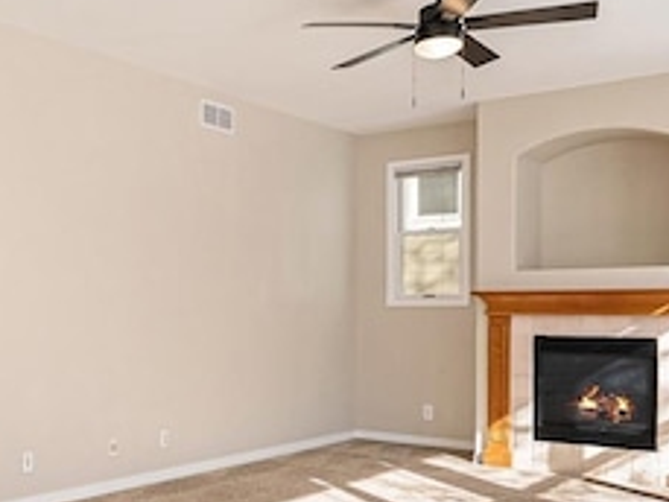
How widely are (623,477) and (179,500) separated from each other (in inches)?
128

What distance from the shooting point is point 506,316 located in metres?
7.19

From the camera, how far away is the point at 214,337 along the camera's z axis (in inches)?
257

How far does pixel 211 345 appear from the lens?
6.49m

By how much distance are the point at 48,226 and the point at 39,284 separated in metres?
0.36

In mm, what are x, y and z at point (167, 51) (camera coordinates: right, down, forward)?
(-1079, -1262, 5640)

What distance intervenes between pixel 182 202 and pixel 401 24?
6.73ft

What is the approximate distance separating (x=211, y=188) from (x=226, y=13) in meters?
1.82

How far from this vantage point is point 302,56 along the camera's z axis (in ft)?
19.4

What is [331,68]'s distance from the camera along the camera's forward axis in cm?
611

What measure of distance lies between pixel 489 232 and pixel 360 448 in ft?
6.72

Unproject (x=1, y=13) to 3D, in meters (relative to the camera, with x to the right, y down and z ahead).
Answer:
(-1.84, -1.32, 4.74)

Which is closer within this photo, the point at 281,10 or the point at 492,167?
the point at 281,10

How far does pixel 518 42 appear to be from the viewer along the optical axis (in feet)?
19.4

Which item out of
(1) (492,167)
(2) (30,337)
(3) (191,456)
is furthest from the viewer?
(1) (492,167)

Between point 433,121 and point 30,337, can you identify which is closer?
point 30,337

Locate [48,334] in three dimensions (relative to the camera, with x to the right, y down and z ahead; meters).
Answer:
(-1.72, 0.49, 5.05)

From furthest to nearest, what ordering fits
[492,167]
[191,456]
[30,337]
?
[492,167] > [191,456] > [30,337]

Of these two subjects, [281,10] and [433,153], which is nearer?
[281,10]

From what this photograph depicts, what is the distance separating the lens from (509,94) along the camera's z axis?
23.6 ft

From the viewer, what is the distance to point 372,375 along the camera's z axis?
324 inches

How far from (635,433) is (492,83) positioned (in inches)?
105

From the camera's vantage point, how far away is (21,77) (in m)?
4.99
